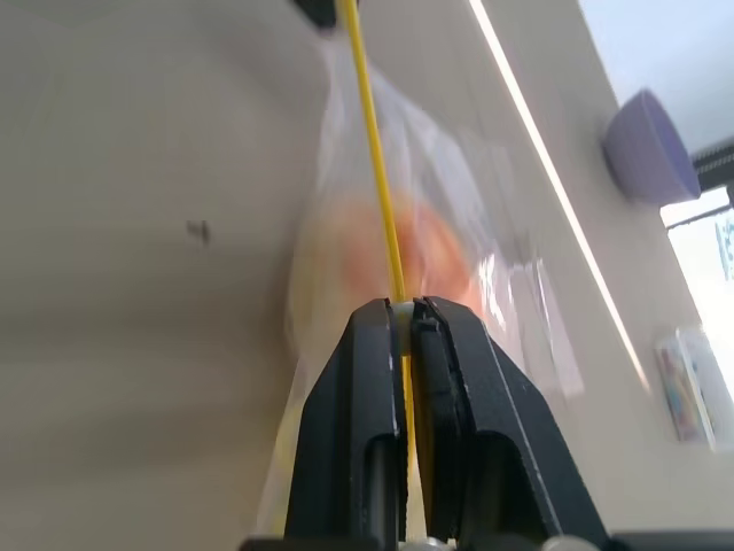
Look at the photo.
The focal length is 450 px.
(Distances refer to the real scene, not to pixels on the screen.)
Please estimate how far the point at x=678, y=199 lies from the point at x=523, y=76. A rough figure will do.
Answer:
approximately 202mm
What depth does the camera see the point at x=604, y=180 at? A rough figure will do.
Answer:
approximately 461mm
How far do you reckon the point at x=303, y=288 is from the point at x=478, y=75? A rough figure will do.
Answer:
approximately 265mm
